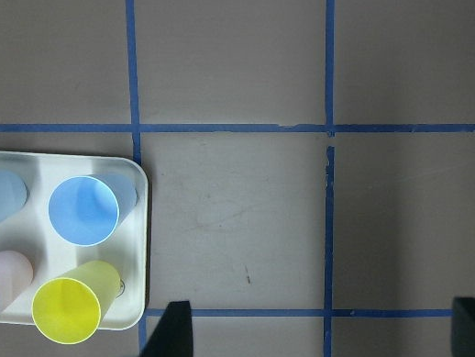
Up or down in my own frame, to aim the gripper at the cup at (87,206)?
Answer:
down
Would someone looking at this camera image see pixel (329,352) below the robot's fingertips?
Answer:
yes
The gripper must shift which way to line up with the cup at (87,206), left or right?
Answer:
left
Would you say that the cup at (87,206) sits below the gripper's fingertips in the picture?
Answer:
no
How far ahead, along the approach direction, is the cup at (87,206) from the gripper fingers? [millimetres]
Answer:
338 mm
